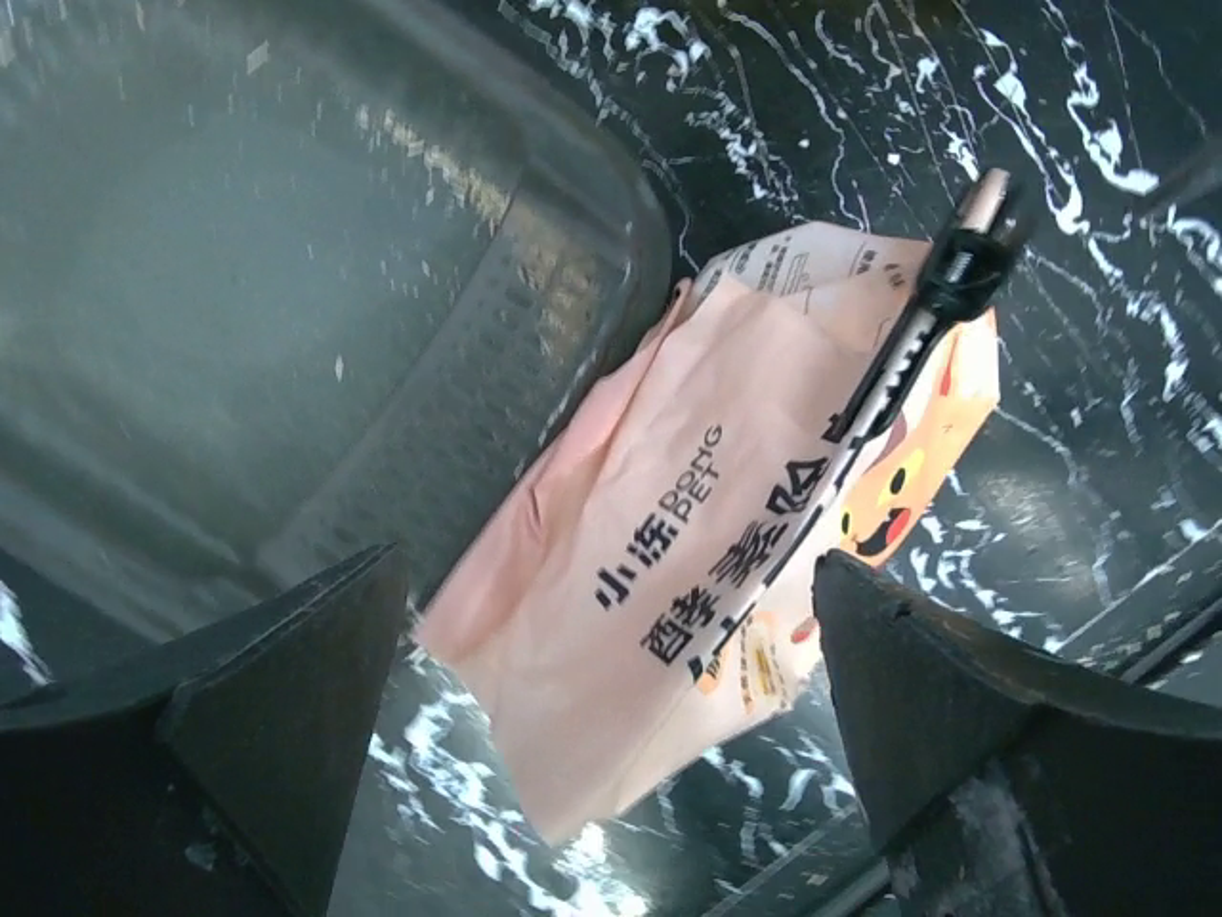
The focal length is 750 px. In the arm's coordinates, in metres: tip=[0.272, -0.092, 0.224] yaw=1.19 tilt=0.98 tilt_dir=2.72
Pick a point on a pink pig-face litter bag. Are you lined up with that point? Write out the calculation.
Pink pig-face litter bag: pixel (592, 619)
Going straight down, the gripper lands at: (589, 557)
Error right in the image: about 0.001 m
Error up in the image: about -0.019 m
Image right, in the arm's axes = (cos(yaw), sin(yaw)) = (cos(1.19), sin(1.19)) = (0.372, 0.928)
Image up, in the arm's axes = (-sin(yaw), cos(yaw)) = (-0.928, 0.372)
Move = error right * image right + error up * image up = 0.001 * (0.372, 0.928) + (-0.019) * (-0.928, 0.372) = (0.018, -0.006) m
Goal = tip + move = (0.272, -0.092) + (0.018, -0.006) = (0.290, -0.098) m
Length of the move = sqrt(0.018^2 + (-0.006)^2) = 0.019 m
Lined up (within 0.02 m)? 0.019 < 0.02, so yes
